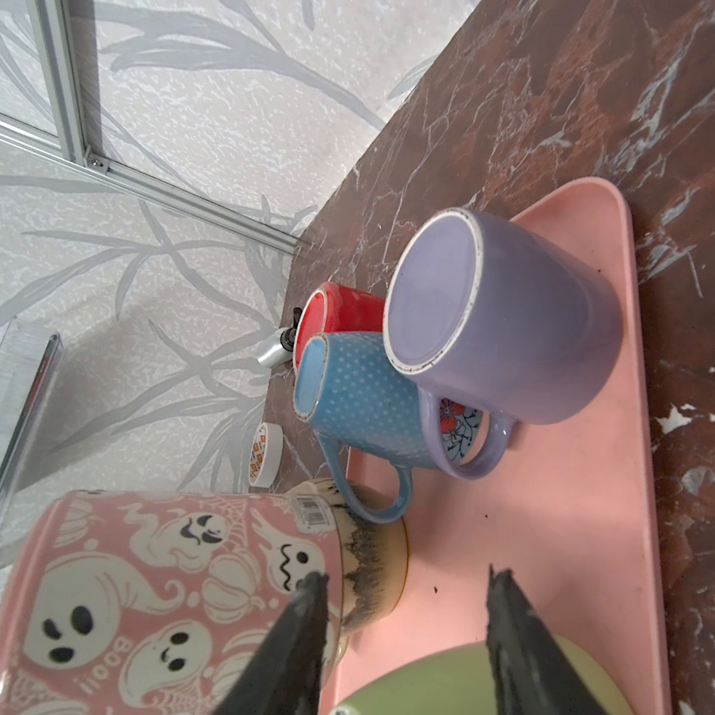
Say whether the beige mug at pixel (373, 566) is left of the gripper. yes
Could you work out the full three-part move from my fingertips to the ghost mug at pixel (167, 606)? Measure in inches. No need to be exact. 4 in left; 2 in down; 2 in forward
Which direction, left or right, aligns the end effector with the blue dotted mug at pixel (358, 397)? left
Tool tip moves 7 in along its heading. Still short of the blue dotted mug at pixel (358, 397) afterwards? no
How far forward until the jaws are level with the beige mug at pixel (373, 566)? Measure in inches. No need to be exact. about 5 in
